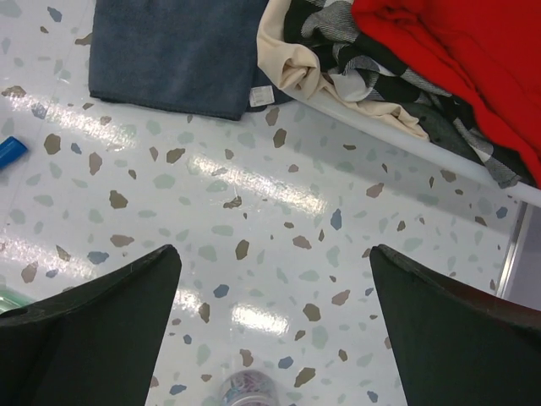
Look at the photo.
### Estimate how far from the lens the dark blue cloth at (172, 55) is.
Somewhere near 32 cm.

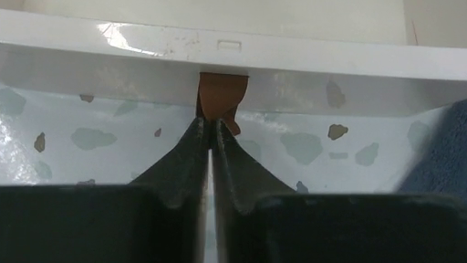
### Estimate how far from the lens the dark blue cloth at (457, 165) is.
Somewhere near 20 cm.

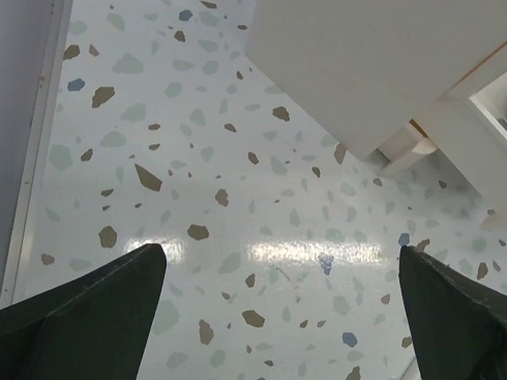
### Estimate how far from the lens the orange-tipped white pen at (410, 379) is.
Somewhere near 38 cm.

